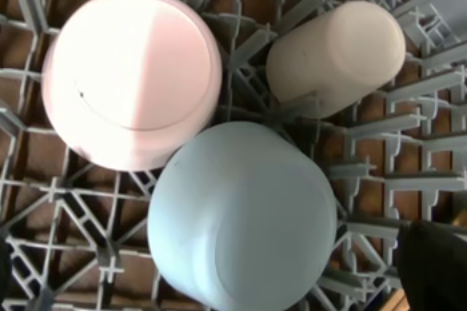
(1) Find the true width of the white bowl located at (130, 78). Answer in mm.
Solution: 112 mm
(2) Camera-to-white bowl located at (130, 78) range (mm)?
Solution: 248 mm
